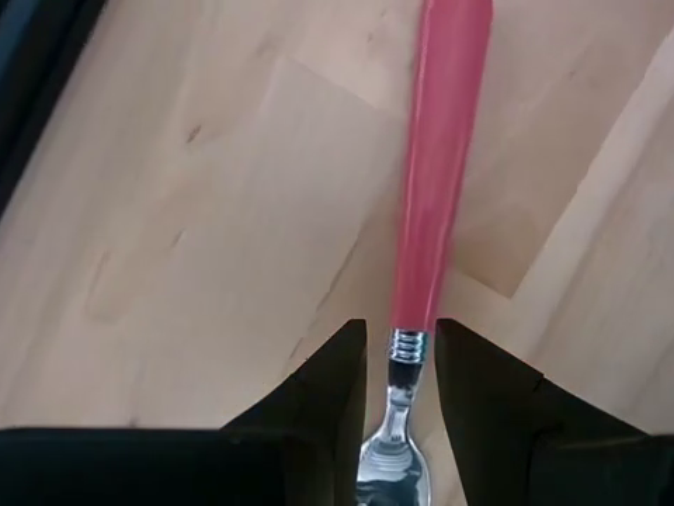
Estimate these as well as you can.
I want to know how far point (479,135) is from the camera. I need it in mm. Roughly 128mm.
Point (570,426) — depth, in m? The camera is 0.057m from point (570,426).
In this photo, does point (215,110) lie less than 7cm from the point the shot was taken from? No
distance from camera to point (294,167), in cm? Estimated at 13.5cm.
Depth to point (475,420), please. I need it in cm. 7.6cm from the camera.
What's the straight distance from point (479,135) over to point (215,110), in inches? 3.0in
